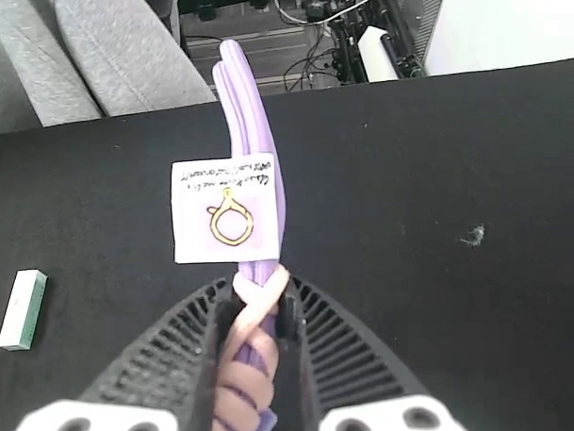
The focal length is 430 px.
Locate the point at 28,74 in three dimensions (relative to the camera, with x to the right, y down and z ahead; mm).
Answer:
(-245, -134, 403)

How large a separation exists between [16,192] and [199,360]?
380 millimetres

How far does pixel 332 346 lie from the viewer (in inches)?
4.09

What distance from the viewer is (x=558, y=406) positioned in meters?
0.287

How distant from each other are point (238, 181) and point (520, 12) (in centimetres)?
55.6

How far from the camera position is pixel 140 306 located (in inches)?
13.43

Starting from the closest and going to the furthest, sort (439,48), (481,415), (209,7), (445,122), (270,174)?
(270,174) < (481,415) < (445,122) < (439,48) < (209,7)

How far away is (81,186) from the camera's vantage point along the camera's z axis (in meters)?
0.393

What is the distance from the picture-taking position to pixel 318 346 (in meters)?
0.105

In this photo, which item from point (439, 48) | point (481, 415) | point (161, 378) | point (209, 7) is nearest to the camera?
point (161, 378)

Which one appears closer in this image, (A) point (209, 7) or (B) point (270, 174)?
(B) point (270, 174)

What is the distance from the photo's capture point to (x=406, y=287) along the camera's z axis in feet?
1.079

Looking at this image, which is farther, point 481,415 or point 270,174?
point 481,415

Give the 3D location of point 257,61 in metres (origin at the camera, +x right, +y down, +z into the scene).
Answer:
(-0.093, -0.489, 1.356)

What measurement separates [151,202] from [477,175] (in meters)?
0.283

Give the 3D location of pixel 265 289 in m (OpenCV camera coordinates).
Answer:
(-0.007, 0.022, 0.128)

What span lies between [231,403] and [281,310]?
28 mm

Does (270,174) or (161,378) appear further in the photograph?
(270,174)

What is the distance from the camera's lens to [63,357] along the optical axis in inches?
12.97

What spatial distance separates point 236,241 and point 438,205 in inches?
10.56

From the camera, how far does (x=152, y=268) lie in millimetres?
354

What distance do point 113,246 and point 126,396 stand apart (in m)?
0.300

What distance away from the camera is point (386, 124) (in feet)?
1.287
